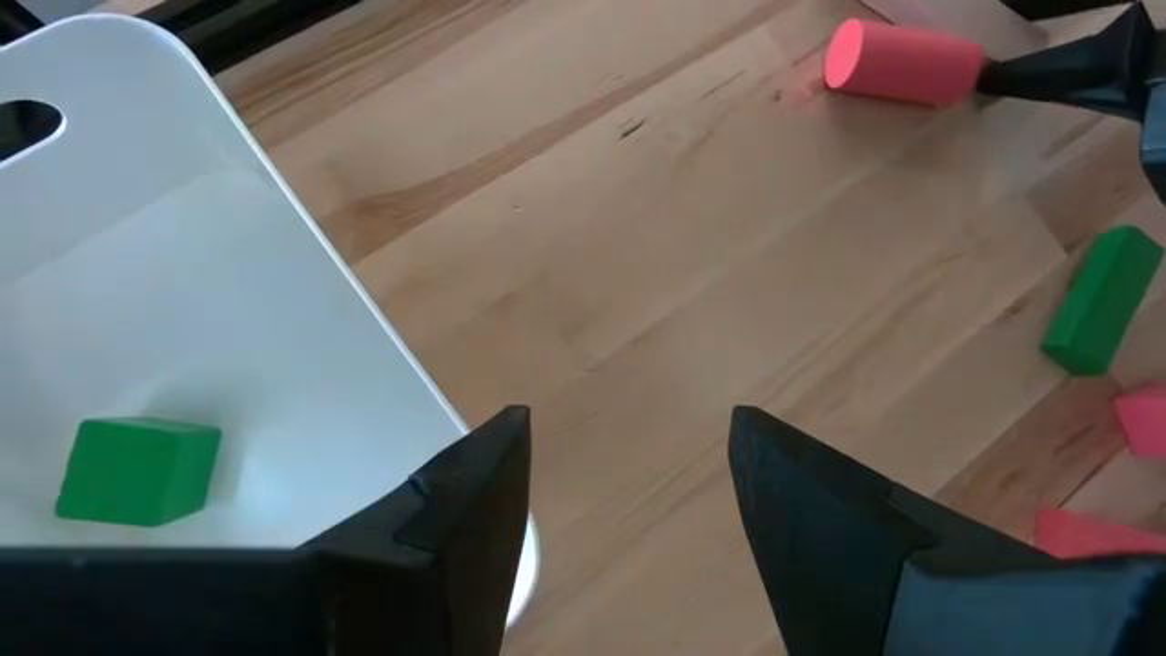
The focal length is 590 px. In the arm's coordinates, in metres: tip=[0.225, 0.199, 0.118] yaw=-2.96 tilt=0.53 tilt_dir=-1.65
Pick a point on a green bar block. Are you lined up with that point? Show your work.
Green bar block: at (1115, 274)
Where the gripper would land: (562, 434)
Gap right in the picture ≈ 0.264 m
Gap up in the picture ≈ 0.075 m
Picture right, in the arm's axes = (cos(yaw), sin(yaw)) = (cos(-2.96), sin(-2.96)) = (-0.984, -0.181)
Picture up, in the arm's axes = (-sin(yaw), cos(yaw)) = (0.181, -0.984)
Move = gap right × picture right + gap up × picture up = 0.264 × (-0.984, -0.181) + 0.075 × (0.181, -0.984) = (-0.246, -0.122) m
Goal = tip + move = (0.225, 0.199) + (-0.246, -0.122) = (-0.021, 0.077) m
Distance to move = √((-0.246)² + (-0.122)²) = 0.275 m
Lined up (within 0.02 m)? 0.275 ≥ 0.02, so no
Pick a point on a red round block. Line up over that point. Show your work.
Red round block: at (893, 62)
Where the gripper would land: (562, 434)
Gap right in the picture ≈ 0.146 m
Gap up in the picture ≈ 0.164 m
Picture right, in the arm's axes = (cos(yaw), sin(yaw)) = (cos(-2.96), sin(-2.96)) = (-0.984, -0.181)
Picture up, in the arm's axes = (-sin(yaw), cos(yaw)) = (0.181, -0.984)
Move = gap right × picture right + gap up × picture up = 0.146 × (-0.984, -0.181) + 0.164 × (0.181, -0.984) = (-0.114, -0.188) m
Goal = tip + move = (0.225, 0.199) + (-0.114, -0.188) = (0.111, 0.011) m
Distance to move = √((-0.114)² + (-0.188)²) = 0.220 m
Lined up before the move (within 0.02 m)? 0.220 ≥ 0.02, so no
